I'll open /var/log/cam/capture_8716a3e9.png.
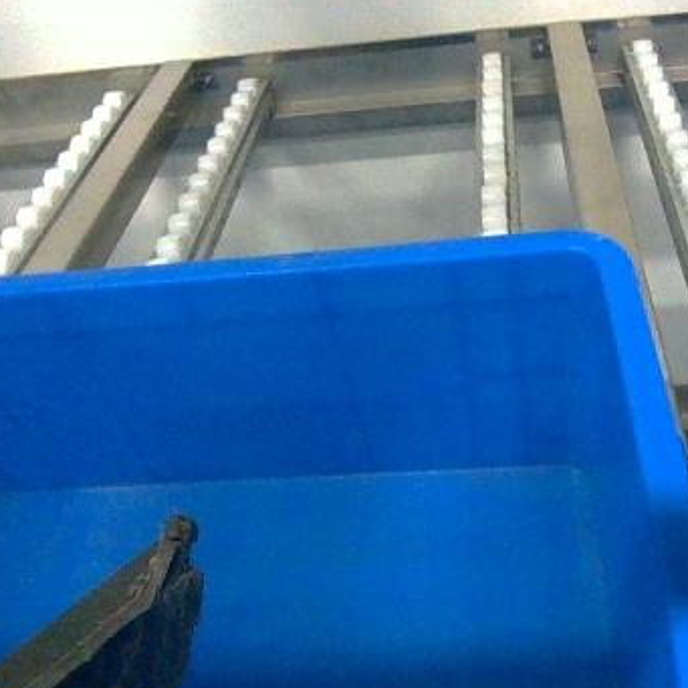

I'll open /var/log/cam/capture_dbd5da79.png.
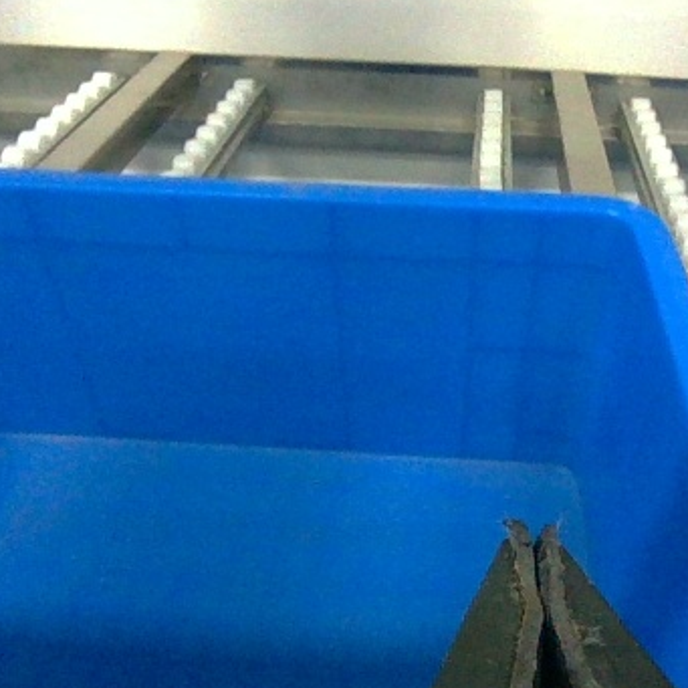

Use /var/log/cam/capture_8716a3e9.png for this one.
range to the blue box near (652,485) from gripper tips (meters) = 0.195
